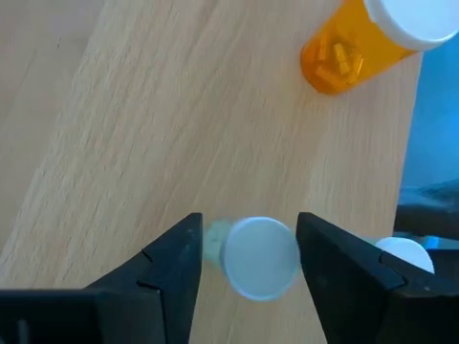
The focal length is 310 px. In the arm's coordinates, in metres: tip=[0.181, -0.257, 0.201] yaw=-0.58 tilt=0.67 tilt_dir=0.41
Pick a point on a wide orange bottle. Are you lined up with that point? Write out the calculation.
Wide orange bottle: pixel (368, 43)
Going straight down, the gripper lands at: (246, 230)
Gap right in the picture: about 0.057 m
Gap up in the picture: about 0.081 m
Picture right, in the arm's axes = (cos(yaw), sin(yaw)) = (cos(-0.58), sin(-0.58)) = (0.836, -0.548)
Picture up, in the arm's axes = (-sin(yaw), cos(yaw)) = (0.548, 0.836)
Move = gap right * picture right + gap up * picture up = 0.057 * (0.836, -0.548) + 0.081 * (0.548, 0.836) = (0.092, 0.036) m
Goal = tip + move = (0.181, -0.257) + (0.092, 0.036) = (0.273, -0.221) m
Distance to move = sqrt(0.092^2 + 0.036^2) = 0.099 m
Lined up (within 0.02 m)? 0.099 >= 0.02, so no
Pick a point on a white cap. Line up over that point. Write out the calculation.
White cap: pixel (258, 257)
Going straight down, the gripper lands at: (246, 230)
Gap right in the picture: about -0.004 m
Gap up in the picture: about -0.009 m
Picture right, in the arm's axes = (cos(yaw), sin(yaw)) = (cos(-0.58), sin(-0.58)) = (0.836, -0.548)
Picture up, in the arm's axes = (-sin(yaw), cos(yaw)) = (0.548, 0.836)
Move = gap right * picture right + gap up * picture up = -0.004 * (0.836, -0.548) + (-0.009) * (0.548, 0.836) = (-0.008, -0.005) m
Goal = tip + move = (0.181, -0.257) + (-0.008, -0.005) = (0.173, -0.262) m
Distance to move = sqrt((-0.008)^2 + (-0.005)^2) = 0.009 m
Lined up before moving (within 0.02 m)? 0.009 < 0.02, so yes
